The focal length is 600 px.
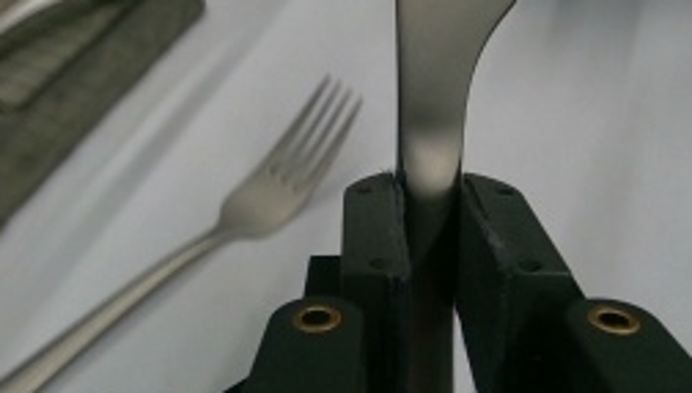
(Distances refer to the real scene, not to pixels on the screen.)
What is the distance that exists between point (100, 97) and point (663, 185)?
0.21 meters

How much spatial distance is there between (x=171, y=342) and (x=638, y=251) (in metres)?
0.15

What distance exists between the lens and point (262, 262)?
0.19m

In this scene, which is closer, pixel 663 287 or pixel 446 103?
pixel 446 103

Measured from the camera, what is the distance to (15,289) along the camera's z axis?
18.8cm

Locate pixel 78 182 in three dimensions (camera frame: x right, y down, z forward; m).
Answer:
(-0.095, -0.005, 0.214)

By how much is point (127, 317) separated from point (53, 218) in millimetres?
50

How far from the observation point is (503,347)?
0.07 meters

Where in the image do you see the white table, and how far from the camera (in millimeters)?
(643,133), 228 millimeters

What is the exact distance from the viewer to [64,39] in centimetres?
20.0

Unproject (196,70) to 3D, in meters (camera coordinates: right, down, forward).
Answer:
(-0.062, -0.053, 0.251)

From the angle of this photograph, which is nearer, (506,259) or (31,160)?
(506,259)

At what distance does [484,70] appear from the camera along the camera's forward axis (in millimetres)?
251

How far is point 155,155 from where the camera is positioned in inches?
8.75

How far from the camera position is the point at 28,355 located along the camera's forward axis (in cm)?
17.5

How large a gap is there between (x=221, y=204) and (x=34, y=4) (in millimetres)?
84

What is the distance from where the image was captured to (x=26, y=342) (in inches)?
6.99
